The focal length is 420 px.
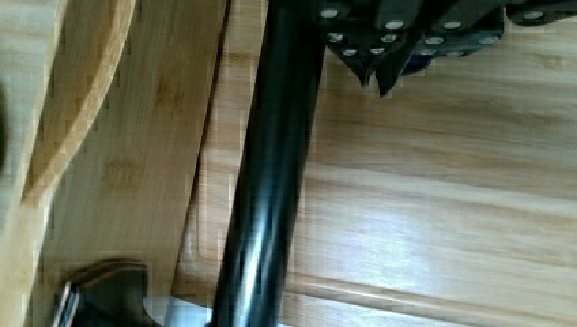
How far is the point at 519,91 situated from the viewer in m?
0.196

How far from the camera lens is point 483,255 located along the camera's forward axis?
19.1cm

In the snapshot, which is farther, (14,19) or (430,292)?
(14,19)

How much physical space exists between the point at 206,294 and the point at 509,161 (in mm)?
158

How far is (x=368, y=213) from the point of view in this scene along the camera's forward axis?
7.86 inches

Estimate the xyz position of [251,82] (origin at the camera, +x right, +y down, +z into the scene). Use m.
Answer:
(-0.023, -0.039, 0.216)

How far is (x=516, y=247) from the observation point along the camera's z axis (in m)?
0.189

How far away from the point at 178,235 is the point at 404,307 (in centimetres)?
11.1

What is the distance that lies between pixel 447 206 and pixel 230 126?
0.112 m

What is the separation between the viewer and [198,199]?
214mm

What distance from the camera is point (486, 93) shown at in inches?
7.78

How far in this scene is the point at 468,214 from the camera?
193mm

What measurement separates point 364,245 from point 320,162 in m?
0.045

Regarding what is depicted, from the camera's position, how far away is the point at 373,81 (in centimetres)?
20.6

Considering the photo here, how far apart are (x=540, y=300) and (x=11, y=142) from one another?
0.899 feet

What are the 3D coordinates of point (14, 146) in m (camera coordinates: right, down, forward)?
(-0.151, -0.007, 0.227)

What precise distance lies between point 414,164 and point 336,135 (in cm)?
3.9

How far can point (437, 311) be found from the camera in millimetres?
191

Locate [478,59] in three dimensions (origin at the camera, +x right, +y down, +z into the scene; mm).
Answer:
(87, -47, 200)

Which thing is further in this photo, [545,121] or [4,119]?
[4,119]

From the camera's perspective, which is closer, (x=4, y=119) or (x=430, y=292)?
(x=430, y=292)
